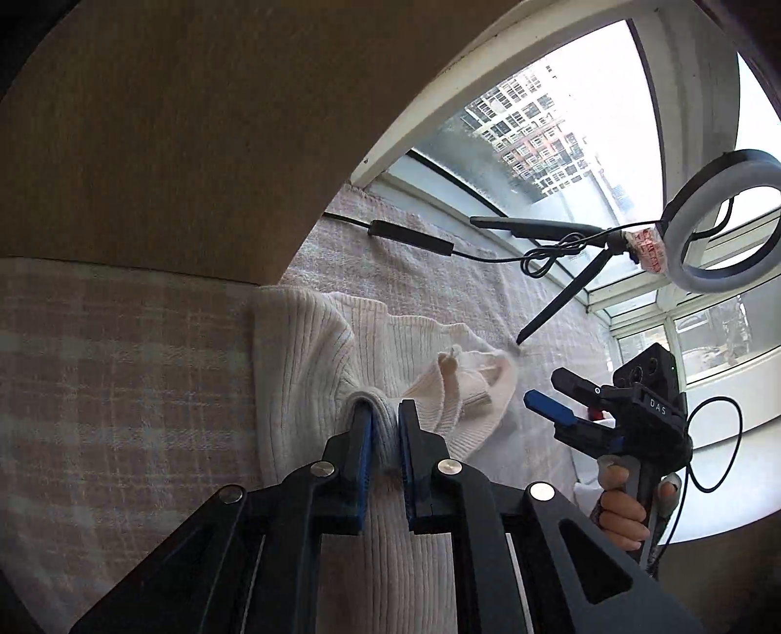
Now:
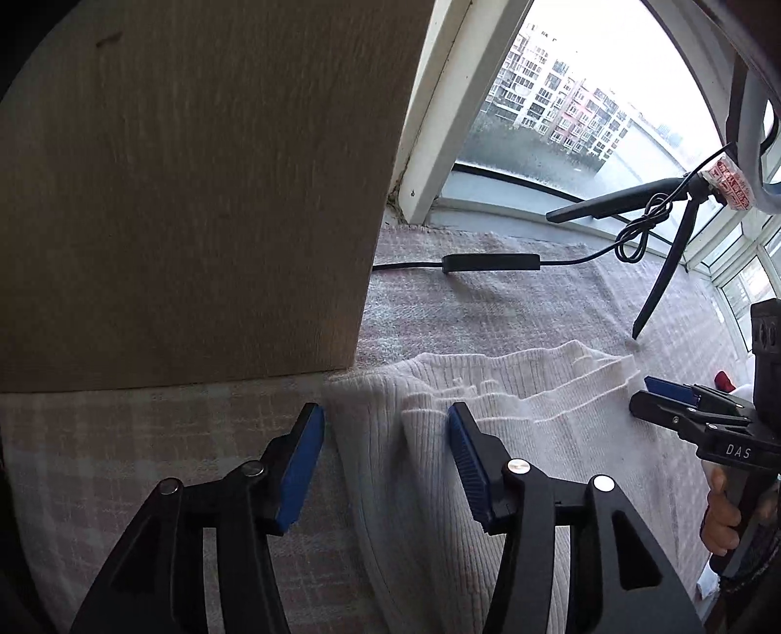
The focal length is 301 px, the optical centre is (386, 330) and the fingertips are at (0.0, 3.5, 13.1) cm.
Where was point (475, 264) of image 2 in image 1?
[396, 235]
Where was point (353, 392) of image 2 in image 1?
[279, 303]
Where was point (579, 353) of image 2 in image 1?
[465, 335]
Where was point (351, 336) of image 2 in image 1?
[284, 261]
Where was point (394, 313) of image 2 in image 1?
[319, 253]
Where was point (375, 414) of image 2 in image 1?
[294, 325]
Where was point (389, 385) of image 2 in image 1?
[310, 304]
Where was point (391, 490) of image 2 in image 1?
[294, 396]
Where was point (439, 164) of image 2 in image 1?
[398, 145]
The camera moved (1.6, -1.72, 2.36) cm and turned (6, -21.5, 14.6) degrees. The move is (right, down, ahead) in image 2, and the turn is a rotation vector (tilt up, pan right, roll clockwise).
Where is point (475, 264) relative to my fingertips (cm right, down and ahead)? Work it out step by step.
Match in image 1: (396, 235)
Lens distortion: too large to triangulate
Depth: about 19.2 cm
Right of the camera: about 6.0 cm
Down from the camera: about -4.4 cm
Offset = (right, down, depth) - fingertips = (6.0, -4.4, 19.2) - (0.0, 3.5, 13.1) = (6.0, -7.9, 6.1) cm
Would the fingertips close on that exact spot? no
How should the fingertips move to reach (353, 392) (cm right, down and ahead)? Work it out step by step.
Match in image 1: (279, 303)
Lens distortion: small
Corrected for the turn = (279, 303) rotated by (-6, 21.5, -14.6) degrees = (396, 348)
Disparity in y = 348 - 392 = -44 px
Pixels from centre = 348 - 330 = 18 px
Depth = (focal length * move down - pixels from centre * move ahead) / disparity = (301 * (-1.72) - 18 * 2.36) / (-44) = (-517.72 - 42.48) / (-44) = -560.2 / (-44) = 12.7 cm
Right of the camera = (x - centre x) * depth / focal length = (353 - 386) * 12.7 / 301 = -1.4 cm
Down from the camera = (y - centre y) * depth / focal length = (392 - 330) * 12.7 / 301 = 2.6 cm
Offset = (right, down, depth) - fingertips = (-1.4, 2.6, 12.7) - (0.0, 3.5, 13.1) = (-1.4, -0.9, -0.4) cm
Would the fingertips close on that exact spot? yes
